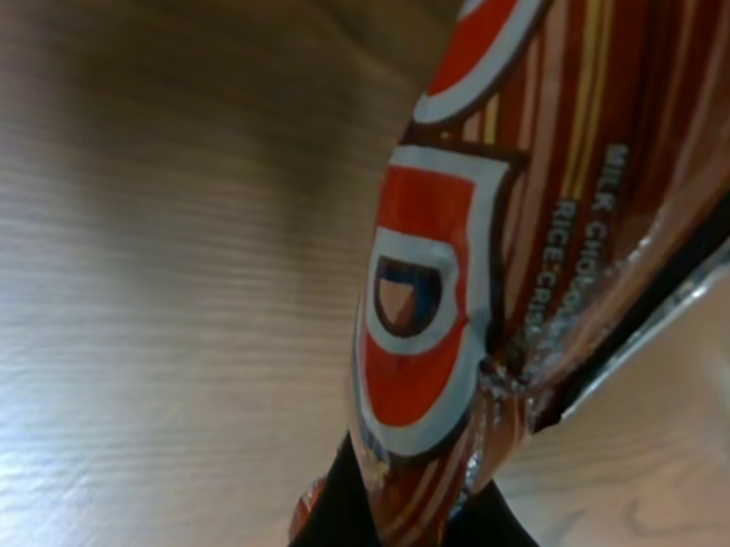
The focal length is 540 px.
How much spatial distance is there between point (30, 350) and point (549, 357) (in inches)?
5.14

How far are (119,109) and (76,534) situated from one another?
0.394 feet

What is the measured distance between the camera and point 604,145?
2.09 inches

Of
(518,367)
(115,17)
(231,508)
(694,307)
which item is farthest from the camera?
(694,307)

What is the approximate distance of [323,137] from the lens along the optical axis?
159 mm

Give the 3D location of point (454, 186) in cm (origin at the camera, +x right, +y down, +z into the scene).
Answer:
(1.1, -1.0, 6.2)

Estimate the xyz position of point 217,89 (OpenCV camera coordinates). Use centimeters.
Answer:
(-3.8, -4.8, 14.1)

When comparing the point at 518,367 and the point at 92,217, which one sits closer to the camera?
the point at 518,367

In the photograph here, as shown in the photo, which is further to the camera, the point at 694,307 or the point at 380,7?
the point at 694,307

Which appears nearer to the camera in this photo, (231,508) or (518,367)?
(518,367)

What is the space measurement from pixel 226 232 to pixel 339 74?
0.056 meters

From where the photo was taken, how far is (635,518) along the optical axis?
0.336 meters

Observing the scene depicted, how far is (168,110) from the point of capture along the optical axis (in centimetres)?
13.7

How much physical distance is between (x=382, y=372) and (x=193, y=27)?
10.9 centimetres

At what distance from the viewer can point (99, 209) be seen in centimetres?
13.6

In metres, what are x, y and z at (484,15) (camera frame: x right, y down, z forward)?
(0.014, -0.031, 0.063)

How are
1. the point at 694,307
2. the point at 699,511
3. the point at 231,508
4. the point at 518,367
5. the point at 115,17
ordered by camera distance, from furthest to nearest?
1. the point at 699,511
2. the point at 694,307
3. the point at 231,508
4. the point at 115,17
5. the point at 518,367

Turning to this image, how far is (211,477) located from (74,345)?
0.061m

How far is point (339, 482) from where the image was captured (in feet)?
0.237

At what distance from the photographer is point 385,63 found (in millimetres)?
162

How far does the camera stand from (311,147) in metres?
0.158

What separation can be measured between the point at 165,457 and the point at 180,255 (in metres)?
0.063

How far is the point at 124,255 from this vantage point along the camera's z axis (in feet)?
0.466
